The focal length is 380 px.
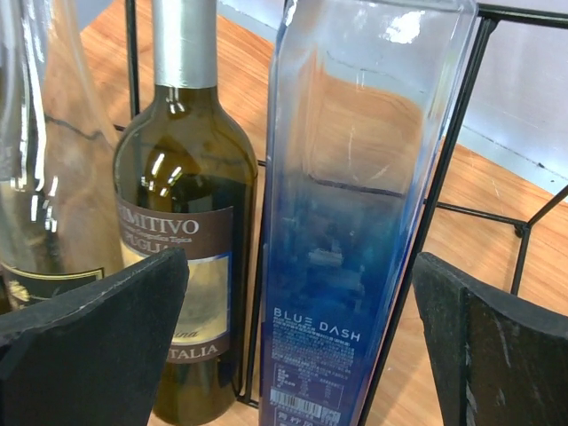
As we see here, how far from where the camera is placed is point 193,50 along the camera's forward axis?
172 mm

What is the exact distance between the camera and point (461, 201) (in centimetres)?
32.5

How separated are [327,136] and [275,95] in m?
0.023

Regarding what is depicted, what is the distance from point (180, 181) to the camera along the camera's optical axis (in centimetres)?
18.4

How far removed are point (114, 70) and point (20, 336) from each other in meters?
0.451

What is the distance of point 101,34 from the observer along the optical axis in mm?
478

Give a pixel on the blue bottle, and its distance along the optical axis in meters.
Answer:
[358, 223], 0.146 meters

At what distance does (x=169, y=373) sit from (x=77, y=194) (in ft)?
0.383

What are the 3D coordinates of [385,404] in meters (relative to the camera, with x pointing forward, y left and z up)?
(0.283, -0.077, -0.145)

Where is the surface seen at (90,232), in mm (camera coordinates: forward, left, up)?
(228, 111, -11)

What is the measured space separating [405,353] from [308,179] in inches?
8.38

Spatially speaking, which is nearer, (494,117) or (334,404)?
(334,404)

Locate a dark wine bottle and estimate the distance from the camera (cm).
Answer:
[181,214], 18.4 cm

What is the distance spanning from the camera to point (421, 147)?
13.2 centimetres

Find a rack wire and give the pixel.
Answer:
[436,180]

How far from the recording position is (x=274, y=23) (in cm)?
43.7

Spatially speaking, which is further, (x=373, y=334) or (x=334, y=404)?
(x=334, y=404)

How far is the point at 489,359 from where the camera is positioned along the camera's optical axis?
0.080 meters

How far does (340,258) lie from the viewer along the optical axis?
15.4 cm

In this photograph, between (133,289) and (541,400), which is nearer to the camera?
(541,400)
